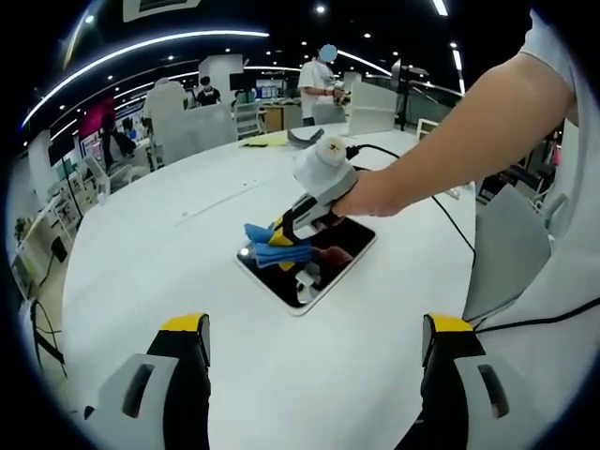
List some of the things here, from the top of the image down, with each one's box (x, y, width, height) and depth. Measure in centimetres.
computer monitor: [230, 73, 24, 18], 284.2 cm
gray chair: [234, 101, 29, 39], 260.3 cm
gray chair: [161, 103, 76, 62], 85.5 cm
gray chair: [312, 104, 34, 21], 148.9 cm
gray chair: [416, 118, 24, 23], 114.9 cm
yellow paper: [244, 133, 45, 13], 99.4 cm
black tablet: [236, 218, 140, 97], 35.0 cm

